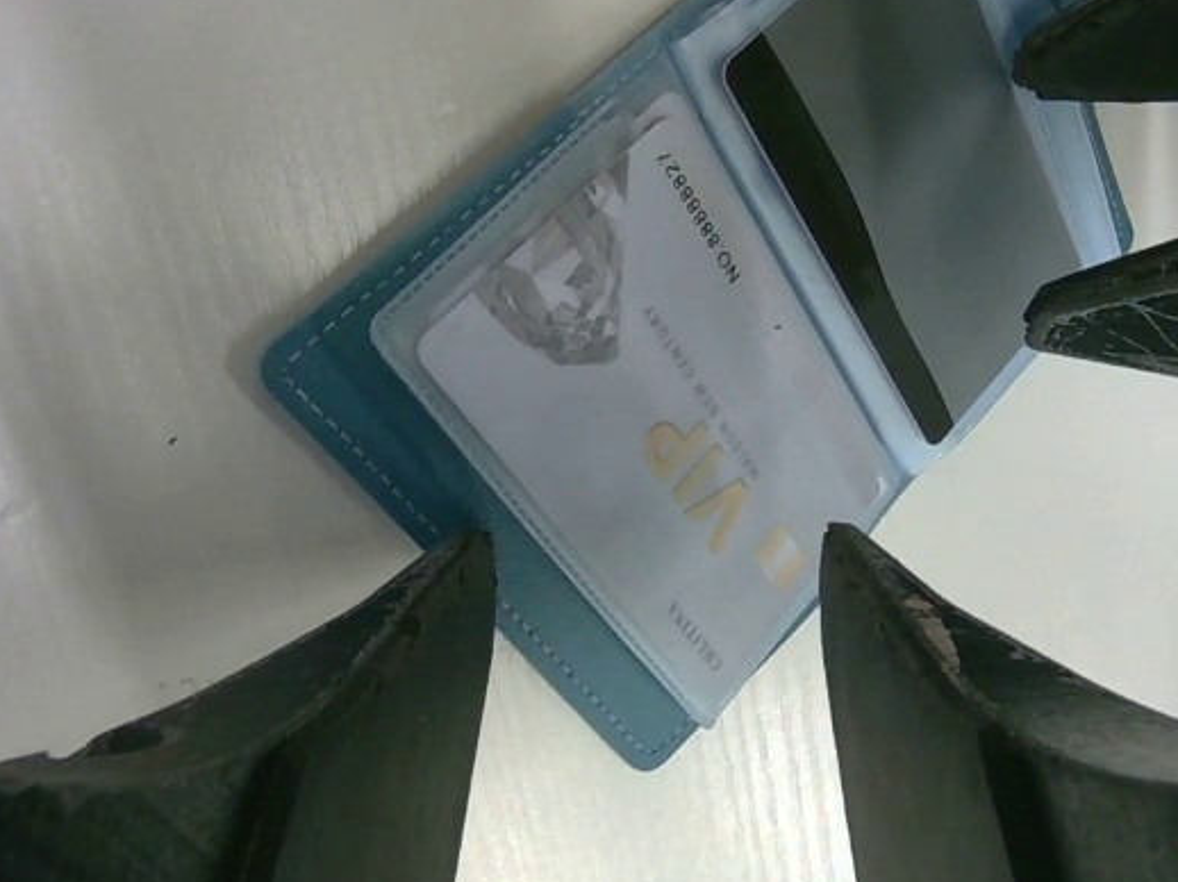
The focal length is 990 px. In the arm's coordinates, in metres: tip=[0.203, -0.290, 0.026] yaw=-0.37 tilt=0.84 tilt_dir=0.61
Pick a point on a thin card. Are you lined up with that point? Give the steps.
Thin card: at (626, 360)
Spot straight below the gripper: (618, 529)
Error right in the picture ≈ 0.002 m
Error up in the picture ≈ 0.028 m
Picture right, in the arm's axes = (cos(yaw), sin(yaw)) = (cos(-0.37), sin(-0.37)) = (0.932, -0.362)
Picture up, in the arm's axes = (-sin(yaw), cos(yaw)) = (0.362, 0.932)
Move = error right × picture right + error up × picture up = 0.002 × (0.932, -0.362) + 0.028 × (0.362, 0.932) = (0.012, 0.025) m
Target = tip + move = (0.203, -0.290) + (0.012, 0.025) = (0.215, -0.265) m
Distance to move = √(0.012² + 0.025²) = 0.028 m
Lined up (within 0.02 m)? 0.028 ≥ 0.02, so no
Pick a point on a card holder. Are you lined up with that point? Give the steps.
Card holder: at (392, 398)
Spot straight below the gripper: (618, 529)
Error right in the picture ≈ -0.033 m
Error up in the picture ≈ 0.025 m
Picture right, in the arm's axes = (cos(yaw), sin(yaw)) = (cos(-0.37), sin(-0.37)) = (0.932, -0.362)
Picture up, in the arm's axes = (-sin(yaw), cos(yaw)) = (0.362, 0.932)
Move = error right × picture right + error up × picture up = -0.033 × (0.932, -0.362) + 0.025 × (0.362, 0.932) = (-0.022, 0.035) m
Target = tip + move = (0.203, -0.290) + (-0.022, 0.035) = (0.181, -0.255) m
Distance to move = √((-0.022)² + 0.035²) = 0.041 m
Lined up (within 0.02 m)? 0.041 ≥ 0.02, so no
